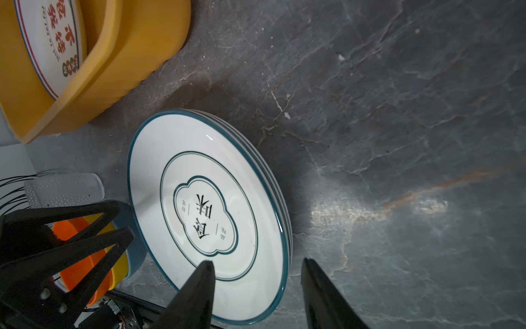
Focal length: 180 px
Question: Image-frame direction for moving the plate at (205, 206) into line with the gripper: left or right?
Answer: right

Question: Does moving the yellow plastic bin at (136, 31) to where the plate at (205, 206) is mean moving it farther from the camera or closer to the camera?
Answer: farther

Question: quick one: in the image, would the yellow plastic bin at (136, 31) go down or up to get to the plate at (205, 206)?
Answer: down

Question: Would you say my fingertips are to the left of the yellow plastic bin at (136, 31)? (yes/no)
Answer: no

